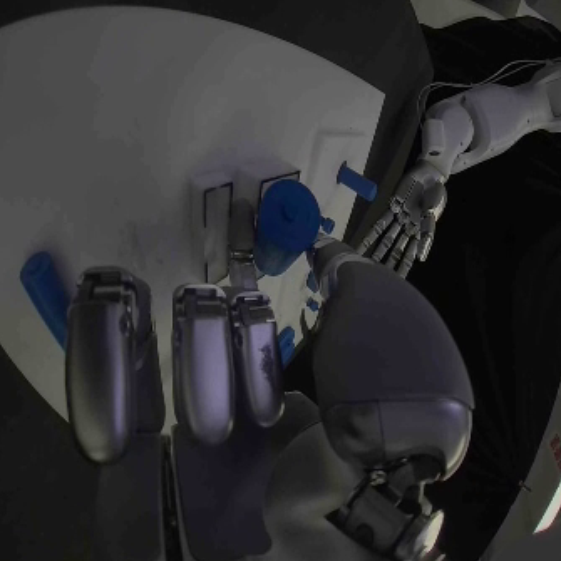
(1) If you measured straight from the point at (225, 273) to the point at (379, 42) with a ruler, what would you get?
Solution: 24.7 cm
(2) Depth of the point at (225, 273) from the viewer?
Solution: 14.6 cm
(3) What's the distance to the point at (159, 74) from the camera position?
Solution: 6.9 cm
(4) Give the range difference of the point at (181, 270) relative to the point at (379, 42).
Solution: -4.8 cm
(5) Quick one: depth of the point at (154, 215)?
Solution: 9.8 cm
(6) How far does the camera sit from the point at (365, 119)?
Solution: 22.9 cm
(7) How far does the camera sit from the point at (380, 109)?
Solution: 25.4 cm
